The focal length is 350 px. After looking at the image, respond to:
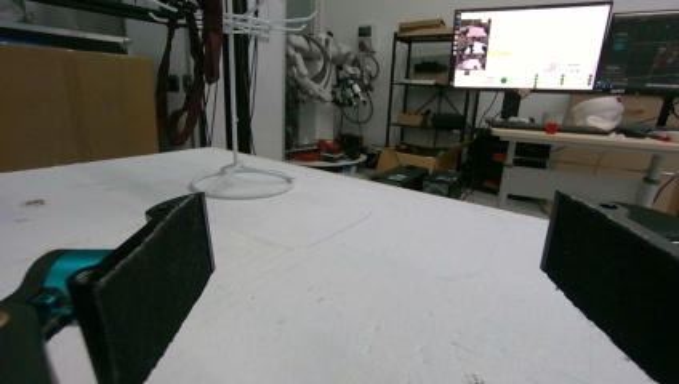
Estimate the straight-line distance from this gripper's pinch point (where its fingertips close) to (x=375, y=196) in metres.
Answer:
0.344

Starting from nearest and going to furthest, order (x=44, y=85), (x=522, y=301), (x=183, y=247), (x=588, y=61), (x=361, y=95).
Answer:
(x=183, y=247) → (x=522, y=301) → (x=588, y=61) → (x=44, y=85) → (x=361, y=95)

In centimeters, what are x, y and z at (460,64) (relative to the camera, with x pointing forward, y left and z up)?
(165.0, -57.5, 60.2)

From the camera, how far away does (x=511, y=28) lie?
1520 millimetres

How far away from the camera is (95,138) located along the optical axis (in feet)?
5.732

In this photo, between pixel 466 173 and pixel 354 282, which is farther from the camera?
pixel 466 173

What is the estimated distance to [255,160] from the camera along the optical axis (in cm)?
62.9

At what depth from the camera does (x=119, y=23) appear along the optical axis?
6.593 ft

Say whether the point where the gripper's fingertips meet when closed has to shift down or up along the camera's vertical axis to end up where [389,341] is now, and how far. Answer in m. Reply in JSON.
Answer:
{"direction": "down", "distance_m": 0.078}

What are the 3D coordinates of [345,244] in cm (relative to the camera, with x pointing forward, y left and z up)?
(31.1, -0.5, -4.7)

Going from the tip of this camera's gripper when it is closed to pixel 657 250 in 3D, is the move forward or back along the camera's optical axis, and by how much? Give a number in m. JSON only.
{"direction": "back", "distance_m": 0.051}

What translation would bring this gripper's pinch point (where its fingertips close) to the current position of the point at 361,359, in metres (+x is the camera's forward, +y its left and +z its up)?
(0.068, -0.002, -0.081)

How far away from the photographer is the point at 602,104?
147.0cm

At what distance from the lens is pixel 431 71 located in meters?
3.150

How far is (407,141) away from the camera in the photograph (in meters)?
3.575

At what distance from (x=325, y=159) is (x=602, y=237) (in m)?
3.210

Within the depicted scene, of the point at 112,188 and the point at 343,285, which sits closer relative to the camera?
the point at 343,285

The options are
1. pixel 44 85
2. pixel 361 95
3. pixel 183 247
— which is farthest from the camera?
pixel 361 95

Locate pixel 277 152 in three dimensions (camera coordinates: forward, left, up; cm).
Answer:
(256.6, 45.3, 28.4)

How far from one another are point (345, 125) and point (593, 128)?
2624 millimetres

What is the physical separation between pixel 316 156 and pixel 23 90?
213.4cm

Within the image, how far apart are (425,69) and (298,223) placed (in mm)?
3146

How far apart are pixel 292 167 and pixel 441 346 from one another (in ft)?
1.426

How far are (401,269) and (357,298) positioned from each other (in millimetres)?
54

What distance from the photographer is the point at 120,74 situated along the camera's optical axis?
1.775 meters

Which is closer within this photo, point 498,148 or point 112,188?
point 112,188

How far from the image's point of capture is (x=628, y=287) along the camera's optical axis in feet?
0.217
